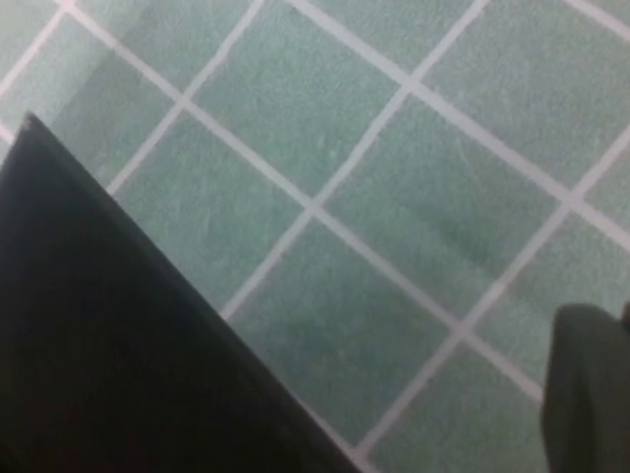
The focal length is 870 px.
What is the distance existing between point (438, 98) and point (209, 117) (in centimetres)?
6.7

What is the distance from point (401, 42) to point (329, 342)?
0.283ft

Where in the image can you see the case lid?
(116,354)

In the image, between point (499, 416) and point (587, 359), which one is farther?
point (499, 416)

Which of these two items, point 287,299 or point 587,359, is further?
point 287,299

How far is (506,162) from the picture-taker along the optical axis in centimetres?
23.2

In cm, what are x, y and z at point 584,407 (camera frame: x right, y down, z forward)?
(3.0, 1.9, 10.0)

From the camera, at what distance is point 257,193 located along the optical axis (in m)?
0.249

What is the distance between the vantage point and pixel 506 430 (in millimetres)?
220

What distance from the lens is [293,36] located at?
0.254m

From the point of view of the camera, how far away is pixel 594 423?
92mm

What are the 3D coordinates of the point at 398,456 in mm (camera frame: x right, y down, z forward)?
(21, 56, 224)

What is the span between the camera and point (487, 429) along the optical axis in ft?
0.725

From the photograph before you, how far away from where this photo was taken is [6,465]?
0.669ft

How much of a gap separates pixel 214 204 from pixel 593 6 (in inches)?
4.58

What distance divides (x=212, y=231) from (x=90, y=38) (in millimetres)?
76

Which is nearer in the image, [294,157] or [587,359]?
[587,359]

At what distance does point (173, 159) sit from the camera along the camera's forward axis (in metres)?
0.258
